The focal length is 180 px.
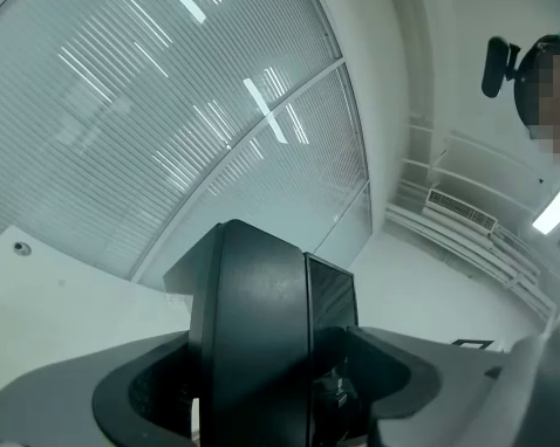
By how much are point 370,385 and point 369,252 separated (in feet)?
8.466

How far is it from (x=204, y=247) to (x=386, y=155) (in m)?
2.074

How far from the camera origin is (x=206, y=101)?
1.852 ft

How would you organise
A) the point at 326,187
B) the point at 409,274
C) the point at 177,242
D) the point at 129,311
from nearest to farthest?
the point at 129,311, the point at 177,242, the point at 326,187, the point at 409,274

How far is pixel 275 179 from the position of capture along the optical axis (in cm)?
93.9

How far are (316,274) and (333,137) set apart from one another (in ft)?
3.969

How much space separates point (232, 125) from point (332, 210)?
1015mm

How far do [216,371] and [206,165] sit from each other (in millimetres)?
727

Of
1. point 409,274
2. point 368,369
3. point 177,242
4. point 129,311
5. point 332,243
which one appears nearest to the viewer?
point 368,369

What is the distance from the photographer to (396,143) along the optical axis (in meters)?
1.745

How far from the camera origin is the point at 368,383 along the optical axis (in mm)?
73

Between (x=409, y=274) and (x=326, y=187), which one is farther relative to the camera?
(x=409, y=274)

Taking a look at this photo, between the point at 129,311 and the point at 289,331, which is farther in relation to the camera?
the point at 129,311

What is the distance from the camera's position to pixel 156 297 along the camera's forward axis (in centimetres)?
61.7

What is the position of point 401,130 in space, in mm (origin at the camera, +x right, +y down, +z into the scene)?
(1370, -1087, 1722)

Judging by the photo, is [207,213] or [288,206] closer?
[207,213]

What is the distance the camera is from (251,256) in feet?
0.308

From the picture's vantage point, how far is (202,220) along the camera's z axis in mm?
750

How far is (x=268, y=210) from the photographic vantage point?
0.987m

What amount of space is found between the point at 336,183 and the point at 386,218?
1664 millimetres

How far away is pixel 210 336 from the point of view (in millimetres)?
65

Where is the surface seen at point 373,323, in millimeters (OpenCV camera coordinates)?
(1132, 1164, 1777)

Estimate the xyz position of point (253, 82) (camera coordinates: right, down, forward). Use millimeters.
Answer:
(-101, -591, 641)
